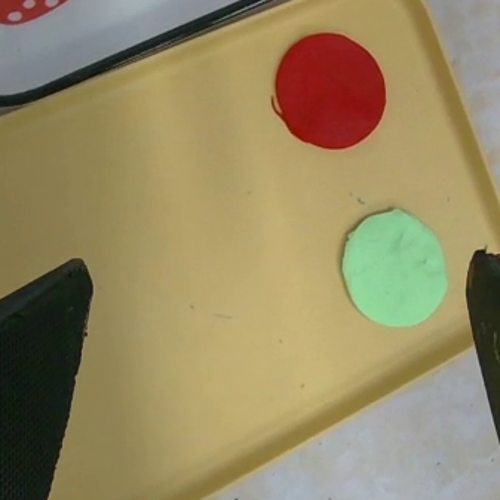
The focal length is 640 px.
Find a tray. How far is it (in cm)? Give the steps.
Pixel: (149, 174)
Opposite edges: (121, 68), (282, 451)
Apparent size = sqrt((282 - 121)**2 + (451 - 68)**2) = 415 px
Actual size ~ 22.3 cm
Depth = focal length * actual size / apparent size = 640 * 22.3 / 415 = 34.4 cm
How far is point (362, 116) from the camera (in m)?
0.357
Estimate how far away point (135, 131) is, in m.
0.330
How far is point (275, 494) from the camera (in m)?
0.358
